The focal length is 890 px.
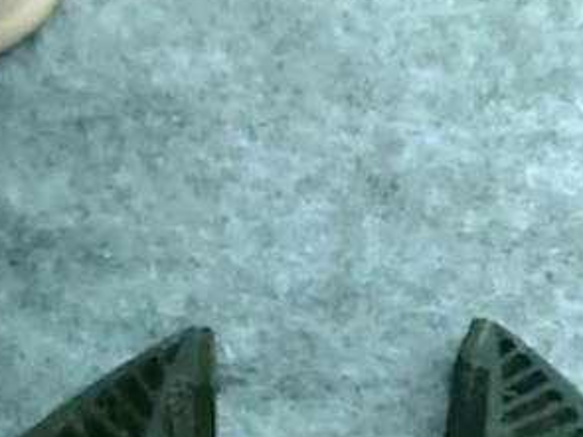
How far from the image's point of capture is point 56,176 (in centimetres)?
13.8

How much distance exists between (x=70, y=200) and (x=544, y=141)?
7.6cm

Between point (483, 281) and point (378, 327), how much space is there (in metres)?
0.018

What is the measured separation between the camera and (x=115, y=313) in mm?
139

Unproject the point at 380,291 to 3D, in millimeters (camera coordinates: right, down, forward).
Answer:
(14, 11, 141)

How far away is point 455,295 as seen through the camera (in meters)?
0.142

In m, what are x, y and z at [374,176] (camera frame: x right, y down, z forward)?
(0.013, -0.007, 0.141)

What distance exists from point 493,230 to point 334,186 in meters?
0.026

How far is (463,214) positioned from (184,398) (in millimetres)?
57

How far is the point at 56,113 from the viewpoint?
0.454 ft

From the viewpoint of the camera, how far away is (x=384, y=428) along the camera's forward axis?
142 mm

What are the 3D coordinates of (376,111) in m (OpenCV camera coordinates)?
(0.014, -0.017, 0.141)

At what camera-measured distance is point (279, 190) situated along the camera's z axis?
0.141 m

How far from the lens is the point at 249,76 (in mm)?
140

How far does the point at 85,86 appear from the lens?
0.139 meters

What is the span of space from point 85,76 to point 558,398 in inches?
3.28

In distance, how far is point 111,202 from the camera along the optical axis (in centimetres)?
13.9
